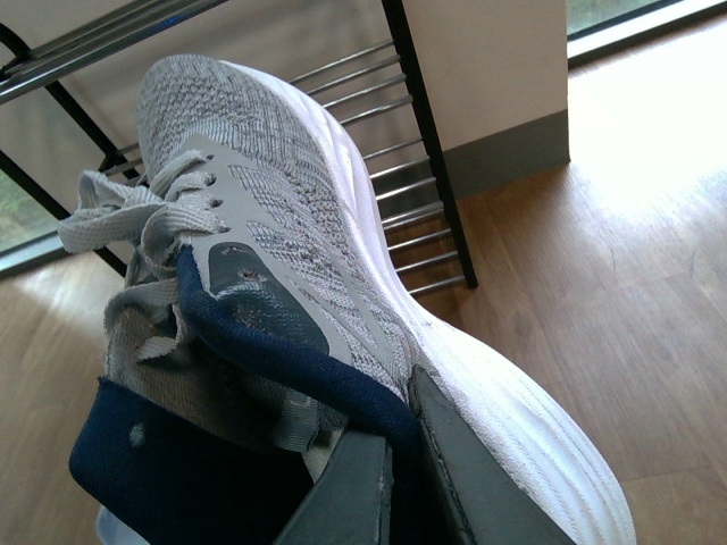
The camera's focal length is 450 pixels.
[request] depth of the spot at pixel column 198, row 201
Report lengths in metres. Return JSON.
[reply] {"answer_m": 0.127}
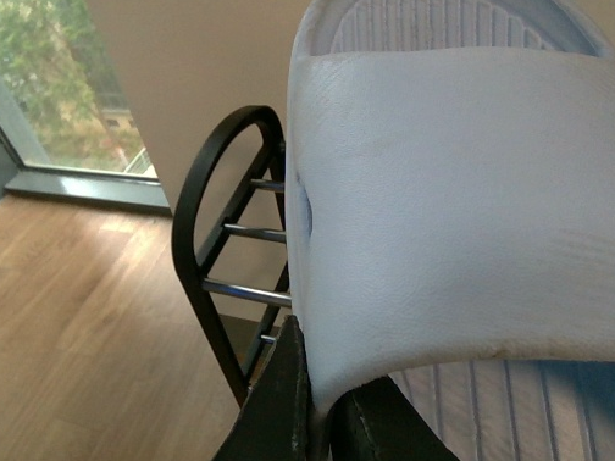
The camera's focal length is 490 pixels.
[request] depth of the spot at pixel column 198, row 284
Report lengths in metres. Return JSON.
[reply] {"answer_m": 0.350}
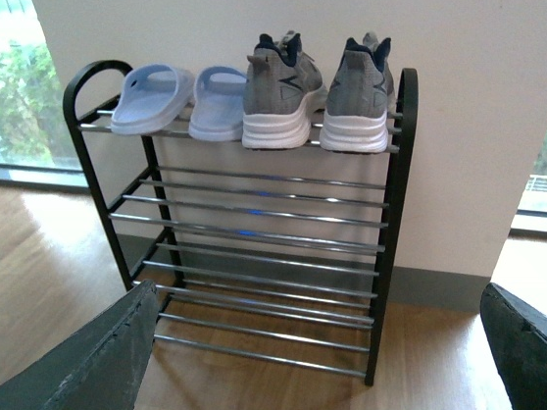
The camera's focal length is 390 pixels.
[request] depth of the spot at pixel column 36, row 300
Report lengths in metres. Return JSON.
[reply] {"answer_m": 1.058}
